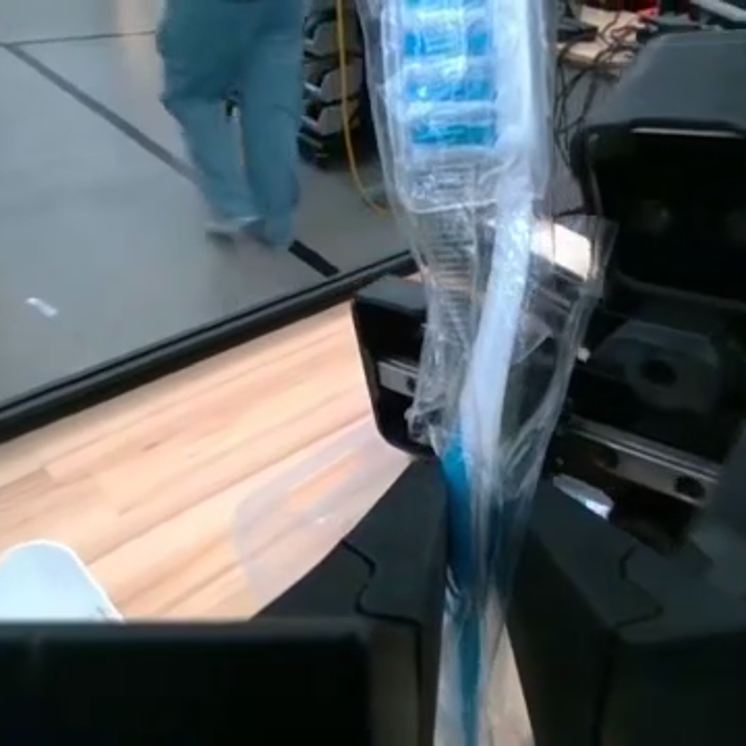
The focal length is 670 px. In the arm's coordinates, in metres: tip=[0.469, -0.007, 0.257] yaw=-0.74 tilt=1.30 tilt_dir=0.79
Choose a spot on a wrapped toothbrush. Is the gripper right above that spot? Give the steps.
Wrapped toothbrush: pixel (469, 249)
Going straight down, the gripper lands at: (471, 496)
Gap right in the picture ≈ -0.007 m
Gap up in the picture ≈ 0.010 m
Picture right, in the arm's axes = (cos(yaw), sin(yaw)) = (cos(-0.74), sin(-0.74)) = (0.738, -0.674)
Picture up, in the arm's axes = (-sin(yaw), cos(yaw)) = (0.674, 0.738)
Move = gap right × picture right + gap up × picture up = -0.007 × (0.738, -0.674) + 0.010 × (0.674, 0.738) = (0.002, 0.012) m
New position = tip + move = (0.469, -0.007) + (0.002, 0.012) = (0.471, 0.005) m
Distance to move = √(0.002² + 0.012²) = 0.012 m
Lined up (within 0.02 m)? 0.012 < 0.02, so yes
